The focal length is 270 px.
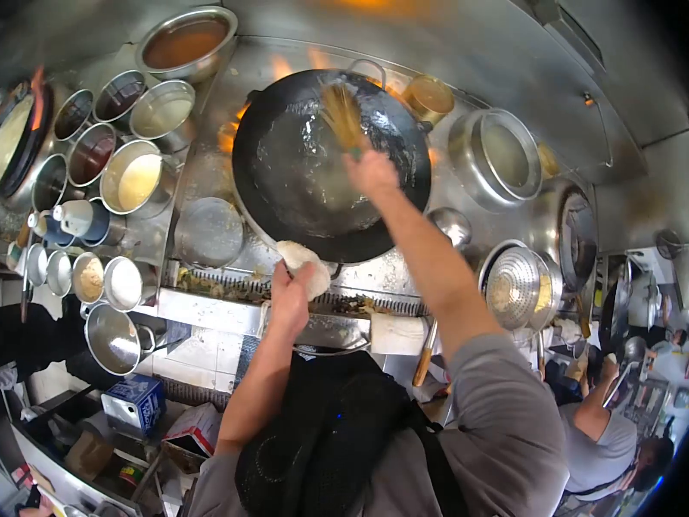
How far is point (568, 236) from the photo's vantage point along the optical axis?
31.05 inches

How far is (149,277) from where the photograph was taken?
0.518 metres

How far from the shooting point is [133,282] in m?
0.434

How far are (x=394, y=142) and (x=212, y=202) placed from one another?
1.617 feet

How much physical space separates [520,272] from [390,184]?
58.1cm

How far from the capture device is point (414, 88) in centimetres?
65.1

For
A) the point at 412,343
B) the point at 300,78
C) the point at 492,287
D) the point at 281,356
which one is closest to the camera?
the point at 281,356

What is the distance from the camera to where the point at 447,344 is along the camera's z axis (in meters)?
0.293

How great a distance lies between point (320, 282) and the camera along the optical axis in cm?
45.8

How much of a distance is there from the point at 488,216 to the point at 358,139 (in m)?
0.595

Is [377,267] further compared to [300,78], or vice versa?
[377,267]

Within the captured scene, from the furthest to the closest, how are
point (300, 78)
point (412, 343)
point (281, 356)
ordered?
point (412, 343) > point (300, 78) > point (281, 356)

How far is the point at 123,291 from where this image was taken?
44.3 cm

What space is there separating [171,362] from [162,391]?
0.796 feet

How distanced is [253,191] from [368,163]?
23.3 centimetres

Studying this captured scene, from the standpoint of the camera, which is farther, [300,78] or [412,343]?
[412,343]

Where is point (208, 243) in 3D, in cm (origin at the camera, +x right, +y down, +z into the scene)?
(-34.6, -3.8, 61.5)

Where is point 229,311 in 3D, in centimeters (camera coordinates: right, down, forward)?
(-26.6, 12.4, 57.0)

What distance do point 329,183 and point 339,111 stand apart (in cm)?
17.6

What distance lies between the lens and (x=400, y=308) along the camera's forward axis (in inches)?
29.25

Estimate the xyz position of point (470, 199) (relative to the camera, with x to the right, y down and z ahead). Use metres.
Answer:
(0.440, -0.201, 0.833)

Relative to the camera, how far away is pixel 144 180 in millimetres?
514
